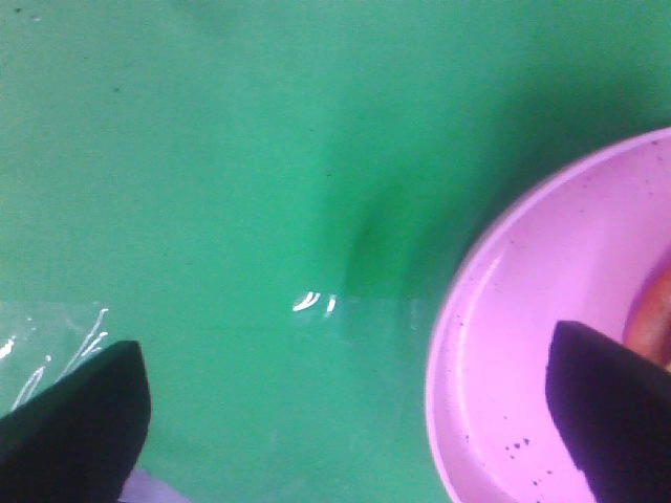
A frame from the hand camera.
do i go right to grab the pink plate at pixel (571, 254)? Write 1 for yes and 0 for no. 1
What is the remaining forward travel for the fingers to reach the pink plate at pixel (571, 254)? About 0.099 m
